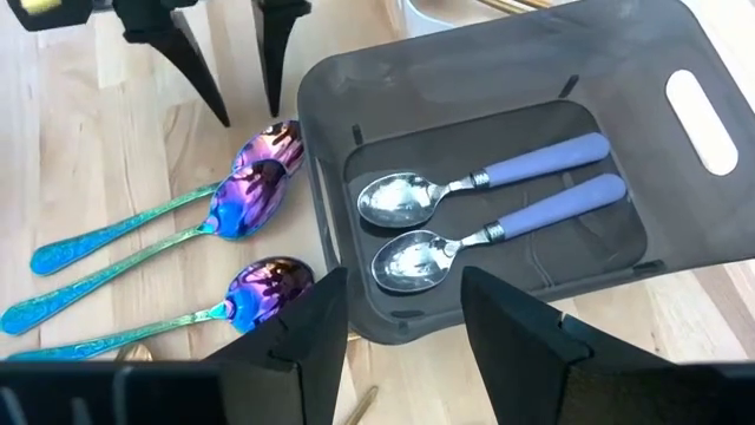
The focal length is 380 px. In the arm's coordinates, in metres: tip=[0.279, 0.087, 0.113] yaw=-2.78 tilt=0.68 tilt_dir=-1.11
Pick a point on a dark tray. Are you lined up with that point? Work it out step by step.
Dark tray: pixel (437, 104)
Spot straight below the gripper: (409, 310)
Offset right in the image: about 0.020 m
Offset up in the image: about 0.126 m
Image right, in the arm's axes = (cos(yaw), sin(yaw)) = (cos(-2.78), sin(-2.78)) = (-0.935, -0.354)
Image up, in the arm's axes = (-sin(yaw), cos(yaw)) = (0.354, -0.935)
Move = offset right * image right + offset up * image up = 0.020 * (-0.935, -0.354) + 0.126 * (0.354, -0.935) = (0.026, -0.125) m
Goal = tip + move = (0.279, 0.087) + (0.026, -0.125) = (0.305, -0.038) m
Distance to move = sqrt(0.026^2 + (-0.125)^2) = 0.128 m
Lined up (within 0.02 m)? 0.128 >= 0.02, so no
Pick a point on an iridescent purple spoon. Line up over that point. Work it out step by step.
Iridescent purple spoon: pixel (271, 282)
Spot straight below the gripper: (409, 310)
Offset right in the image: about -0.077 m
Offset up in the image: about 0.013 m
Image right, in the arm's axes = (cos(yaw), sin(yaw)) = (cos(-2.78), sin(-2.78)) = (-0.935, -0.354)
Image up, in the arm's axes = (-sin(yaw), cos(yaw)) = (0.354, -0.935)
Move = offset right * image right + offset up * image up = -0.077 * (-0.935, -0.354) + 0.013 * (0.354, -0.935) = (0.077, 0.015) m
Goal = tip + move = (0.279, 0.087) + (0.077, 0.015) = (0.356, 0.102) m
Distance to move = sqrt(0.077^2 + 0.015^2) = 0.078 m
Lined up before the move (within 0.02 m)? 0.078 >= 0.02, so no
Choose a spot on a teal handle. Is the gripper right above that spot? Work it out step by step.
Teal handle: pixel (59, 254)
Spot straight below the gripper: (409, 310)
Offset right in the image: about -0.227 m
Offset up in the image: about 0.035 m
Image right, in the arm's axes = (cos(yaw), sin(yaw)) = (cos(-2.78), sin(-2.78)) = (-0.935, -0.354)
Image up, in the arm's axes = (-sin(yaw), cos(yaw)) = (0.354, -0.935)
Move = offset right * image right + offset up * image up = -0.227 * (-0.935, -0.354) + 0.035 * (0.354, -0.935) = (0.225, 0.048) m
Goal = tip + move = (0.279, 0.087) + (0.225, 0.048) = (0.504, 0.135) m
Distance to move = sqrt(0.225^2 + 0.048^2) = 0.230 m
Lined up (within 0.02 m)? 0.230 >= 0.02, so no
